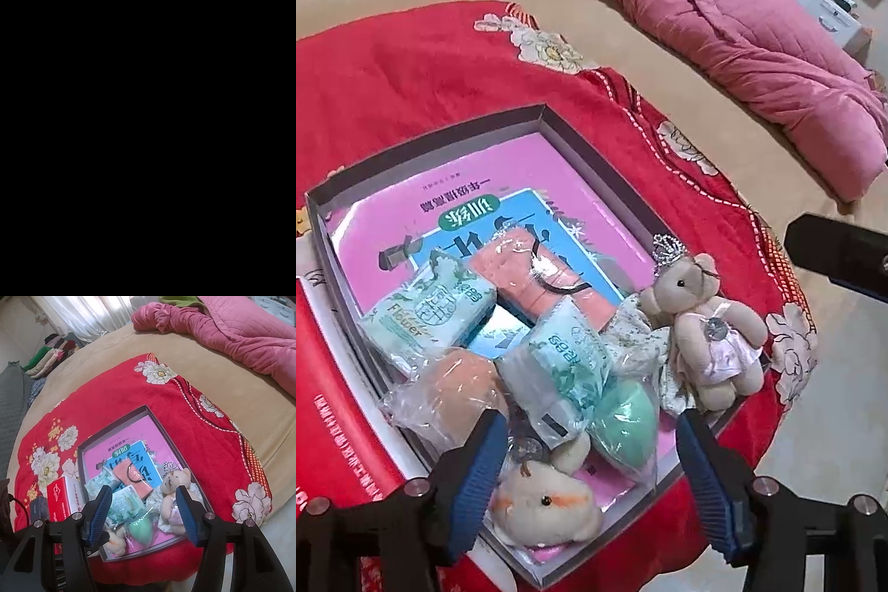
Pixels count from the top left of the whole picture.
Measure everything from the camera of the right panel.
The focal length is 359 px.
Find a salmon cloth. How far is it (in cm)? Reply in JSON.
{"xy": [540, 278], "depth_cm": 22.5}
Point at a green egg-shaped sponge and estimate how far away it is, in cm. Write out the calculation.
Pixel: (627, 424)
Edges: (613, 467), (640, 380)
Size in the image = √((640 − 613)² + (467 − 380)²) = 91 px
Actual size ≈ 5.2 cm
Depth = focal length × actual size / size in the image = 359 × 5.2 / 91 = 20.5 cm
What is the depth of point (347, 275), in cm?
20.2
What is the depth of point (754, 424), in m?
0.263
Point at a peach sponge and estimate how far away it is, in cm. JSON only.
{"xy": [464, 389], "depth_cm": 15.5}
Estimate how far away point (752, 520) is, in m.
0.069
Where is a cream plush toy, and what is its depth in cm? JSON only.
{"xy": [545, 505], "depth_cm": 16.3}
